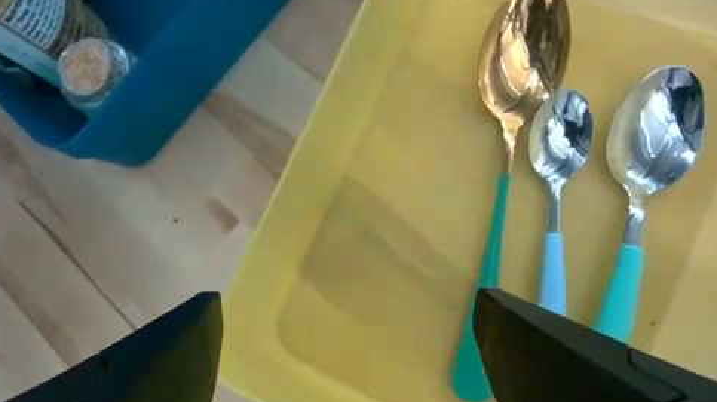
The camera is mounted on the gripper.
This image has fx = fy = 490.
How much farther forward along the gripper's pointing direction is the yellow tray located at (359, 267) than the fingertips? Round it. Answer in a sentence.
The approach-axis offset between the TCP and the yellow tray located at (359, 267) is 14 centimetres.
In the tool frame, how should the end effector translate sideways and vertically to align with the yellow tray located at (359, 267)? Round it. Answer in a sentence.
In the end effector's frame, pointing the fingers straight at the yellow tray located at (359, 267) calls for a shift of 1 centimetre to the right and 5 centimetres down.
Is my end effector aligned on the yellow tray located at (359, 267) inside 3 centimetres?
no
